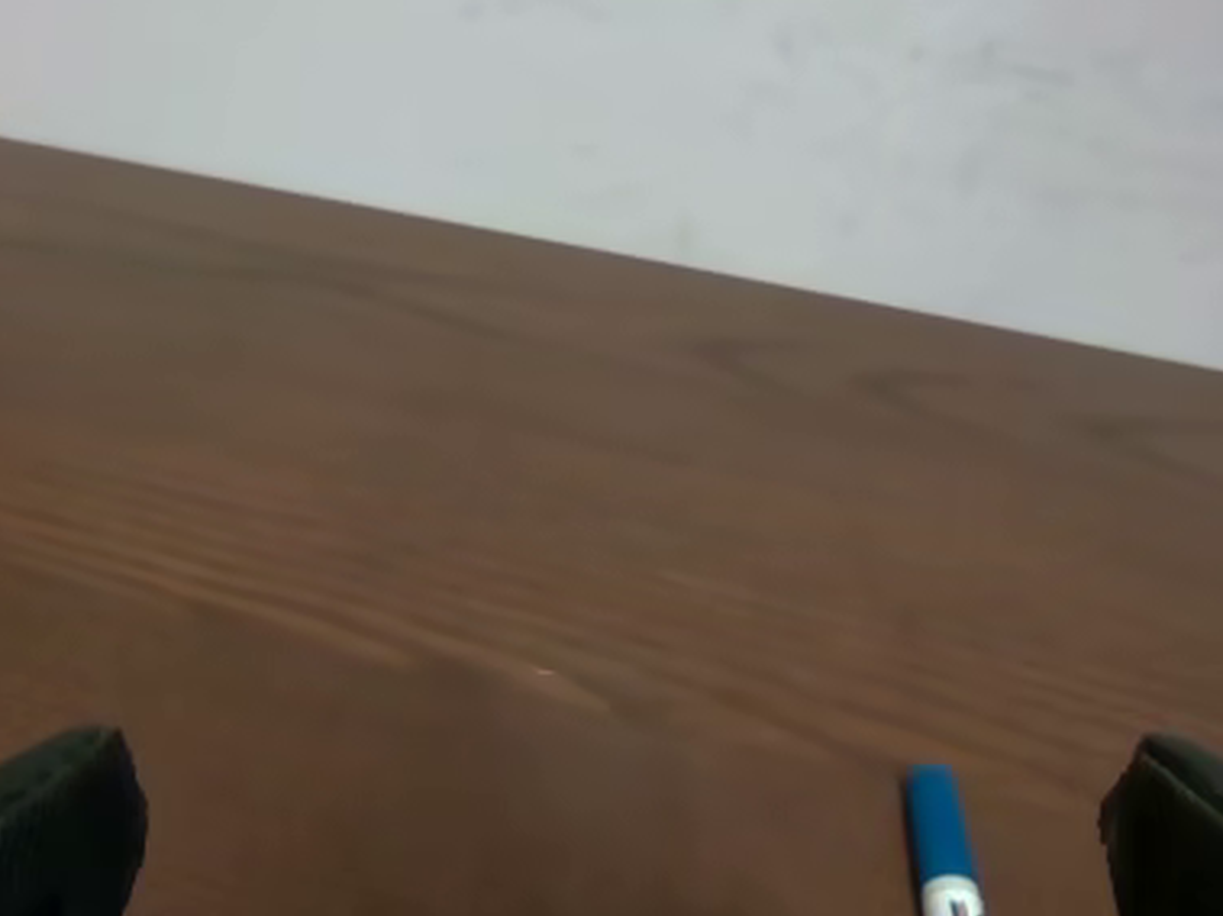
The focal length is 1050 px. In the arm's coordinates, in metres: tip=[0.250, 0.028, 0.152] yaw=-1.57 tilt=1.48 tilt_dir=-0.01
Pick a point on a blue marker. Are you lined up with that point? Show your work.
Blue marker: pixel (950, 898)
Spot straight below the gripper: below the image
Error right in the image ~ 0.106 m
Error up in the image ~ 0.099 m
Image right, in the arm's axes = (cos(yaw), sin(yaw)) = (cos(-1.57), sin(-1.57)) = (0.001, -1.000)
Image up, in the arm's axes = (-sin(yaw), cos(yaw)) = (1.000, 0.001)
Move = error right * image right + error up * image up = 0.106 * (0.001, -1.000) + 0.099 * (1.000, 0.001) = (0.099, -0.106) m
New position = tip + move = (0.250, 0.028) + (0.099, -0.106) = (0.349, -0.078) m
Length of the move = sqrt(0.099**2 + (-0.106)**2) = 0.145 m
Lined up (within 0.02 m)? 0.145 >= 0.02, so no
